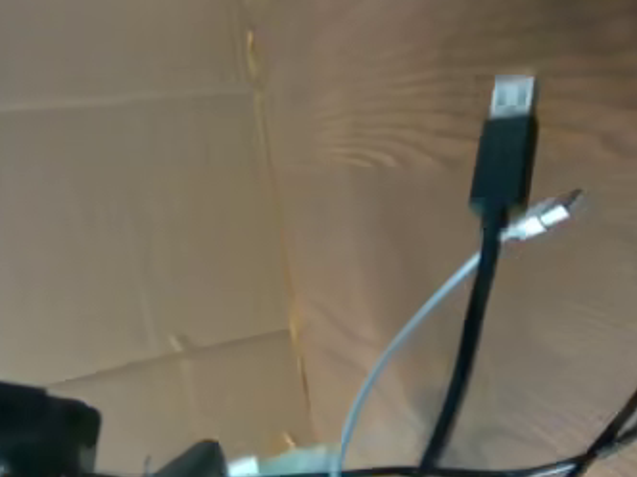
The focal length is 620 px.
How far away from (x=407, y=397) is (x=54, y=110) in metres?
0.628

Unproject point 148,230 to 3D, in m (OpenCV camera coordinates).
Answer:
(-0.240, -0.010, 0.960)

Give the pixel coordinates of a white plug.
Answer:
(547,215)

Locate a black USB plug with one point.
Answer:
(505, 129)

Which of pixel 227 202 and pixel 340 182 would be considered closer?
pixel 340 182

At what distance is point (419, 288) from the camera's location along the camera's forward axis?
0.516 meters

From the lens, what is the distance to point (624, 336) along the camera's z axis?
11.06 inches

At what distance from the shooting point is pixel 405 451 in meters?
0.618

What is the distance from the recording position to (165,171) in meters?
0.954

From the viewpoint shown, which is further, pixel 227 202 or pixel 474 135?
pixel 227 202

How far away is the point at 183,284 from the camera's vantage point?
98.4 cm

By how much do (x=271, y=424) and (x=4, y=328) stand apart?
16.28 inches

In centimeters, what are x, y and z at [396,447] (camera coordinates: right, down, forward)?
(8.3, 22.2, 64.9)

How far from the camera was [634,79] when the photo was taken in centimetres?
25.1

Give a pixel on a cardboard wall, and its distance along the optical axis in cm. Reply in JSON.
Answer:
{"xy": [52, 209], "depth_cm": 92.5}

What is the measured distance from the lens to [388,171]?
1.763 ft

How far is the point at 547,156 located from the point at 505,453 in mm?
222

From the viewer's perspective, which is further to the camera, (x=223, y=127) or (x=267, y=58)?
(x=223, y=127)

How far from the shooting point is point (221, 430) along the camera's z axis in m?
1.037

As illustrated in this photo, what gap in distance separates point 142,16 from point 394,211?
0.564 metres
